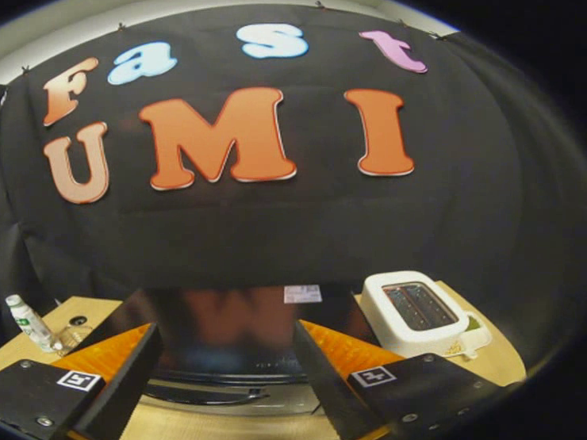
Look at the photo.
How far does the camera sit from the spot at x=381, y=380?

3.1 in

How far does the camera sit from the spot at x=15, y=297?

11.8 in

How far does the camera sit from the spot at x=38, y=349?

13.3 in

